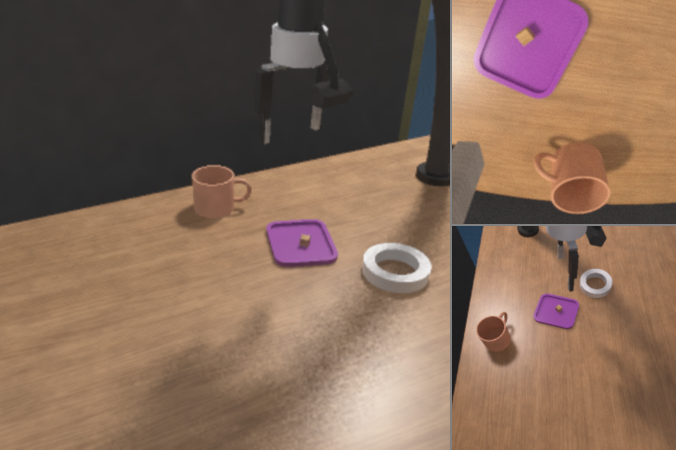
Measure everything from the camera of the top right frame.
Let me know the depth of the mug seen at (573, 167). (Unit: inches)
It's about 13.8 inches away.
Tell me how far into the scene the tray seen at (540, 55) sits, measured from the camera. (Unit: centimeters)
It's 32.2 centimeters away.
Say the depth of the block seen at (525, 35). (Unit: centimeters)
Roughly 29.1 centimeters from the viewpoint.
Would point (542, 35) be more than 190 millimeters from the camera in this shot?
yes
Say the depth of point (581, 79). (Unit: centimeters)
Maybe 34.5 centimeters.
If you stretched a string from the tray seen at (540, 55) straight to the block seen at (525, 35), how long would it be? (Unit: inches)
The distance is about 1.5 inches.
